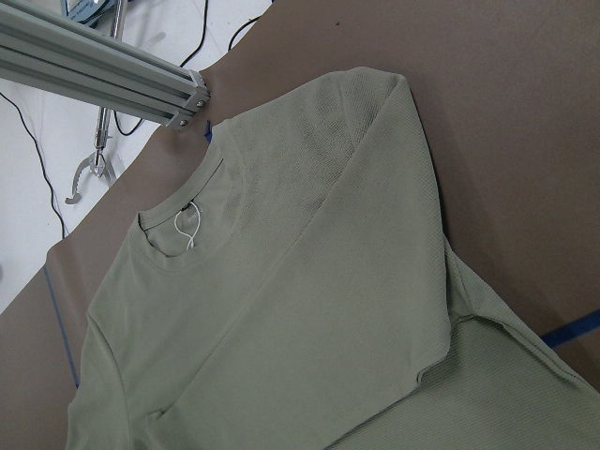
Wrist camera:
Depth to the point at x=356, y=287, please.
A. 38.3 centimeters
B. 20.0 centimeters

A.

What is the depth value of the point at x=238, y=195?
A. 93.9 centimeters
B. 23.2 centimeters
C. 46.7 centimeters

C.

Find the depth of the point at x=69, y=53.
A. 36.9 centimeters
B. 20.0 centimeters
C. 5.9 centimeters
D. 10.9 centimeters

A.

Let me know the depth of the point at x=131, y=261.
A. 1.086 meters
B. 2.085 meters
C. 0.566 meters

C.

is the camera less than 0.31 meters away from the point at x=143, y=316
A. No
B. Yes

A.

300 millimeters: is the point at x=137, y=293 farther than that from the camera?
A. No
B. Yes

B.

